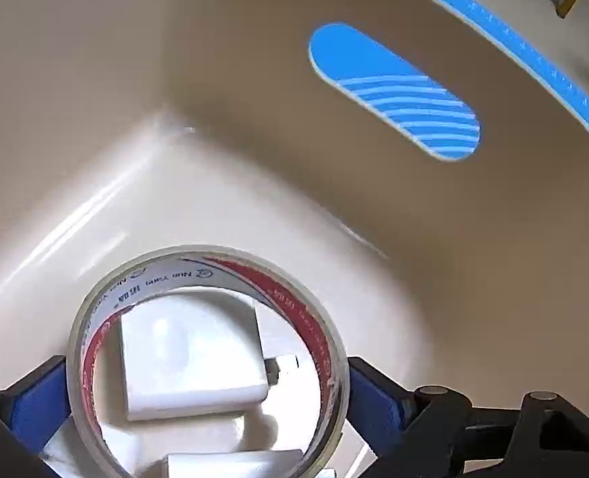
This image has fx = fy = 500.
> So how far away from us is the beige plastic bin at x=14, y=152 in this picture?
about 16.0 cm
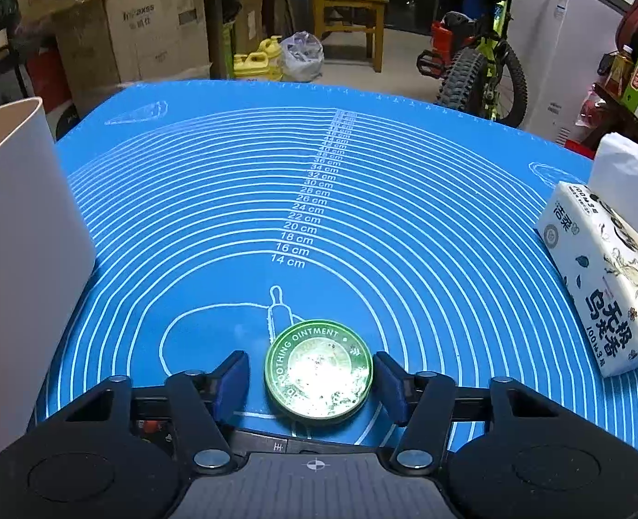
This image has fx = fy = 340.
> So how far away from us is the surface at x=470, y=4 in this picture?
about 152.2 cm
